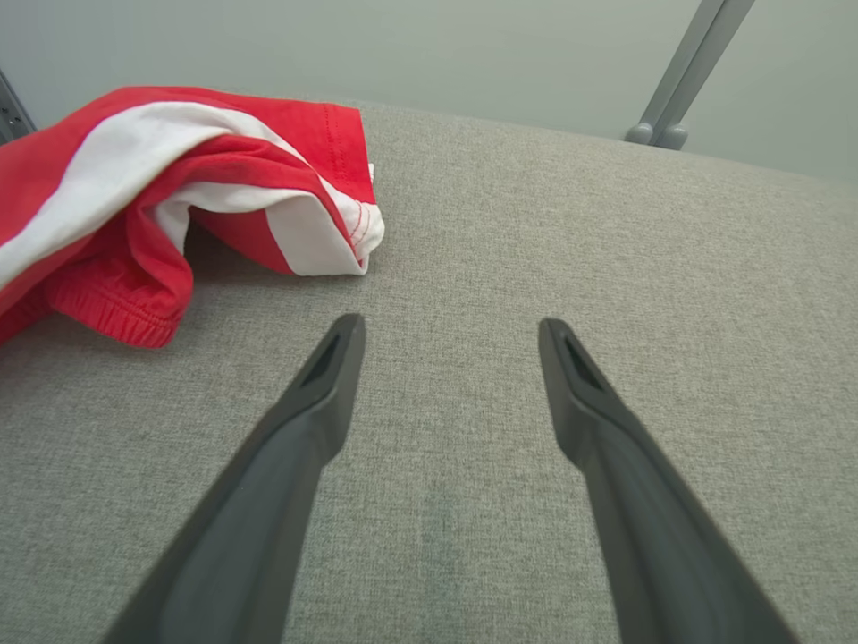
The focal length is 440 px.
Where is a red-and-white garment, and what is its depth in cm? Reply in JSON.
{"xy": [43, 235], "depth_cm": 13.3}
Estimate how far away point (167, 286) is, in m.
0.17
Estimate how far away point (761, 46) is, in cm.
53.1
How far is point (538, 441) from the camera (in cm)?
19.3
